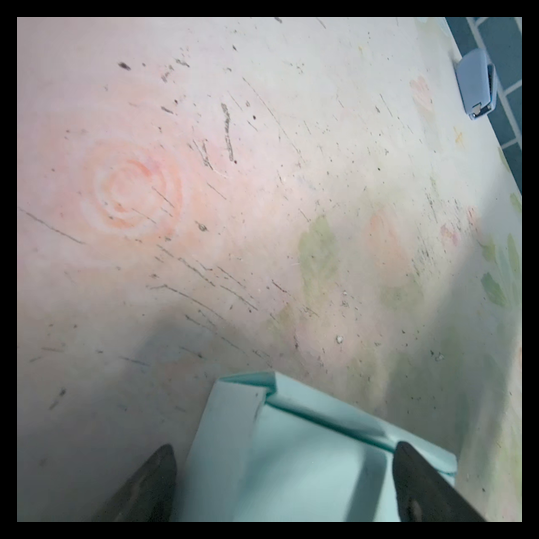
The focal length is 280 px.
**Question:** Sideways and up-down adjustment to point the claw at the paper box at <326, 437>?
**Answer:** right: 1.4 centimetres; up: 1.3 centimetres

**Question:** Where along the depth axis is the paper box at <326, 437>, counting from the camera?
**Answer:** approx. 8.6 centimetres

